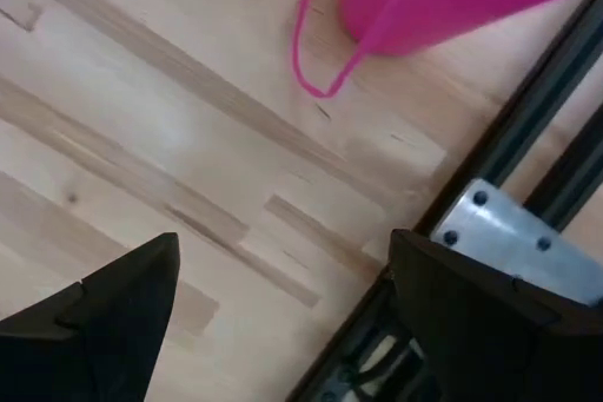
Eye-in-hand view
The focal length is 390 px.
Distance of the pink bottle at (x=404, y=13) from the gripper fingertips?
Options: 0.103 m | 0.180 m
Answer: 0.103 m
